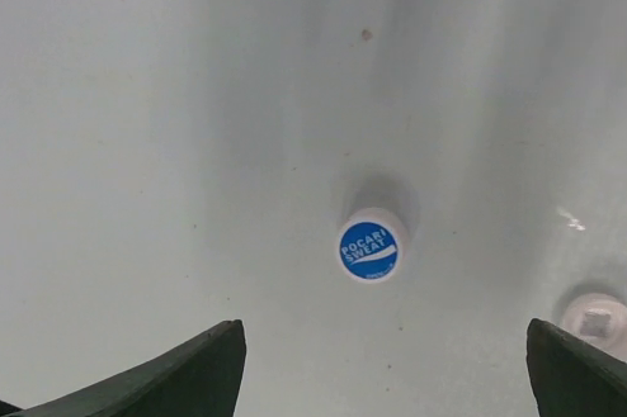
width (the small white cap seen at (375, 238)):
3 cm.
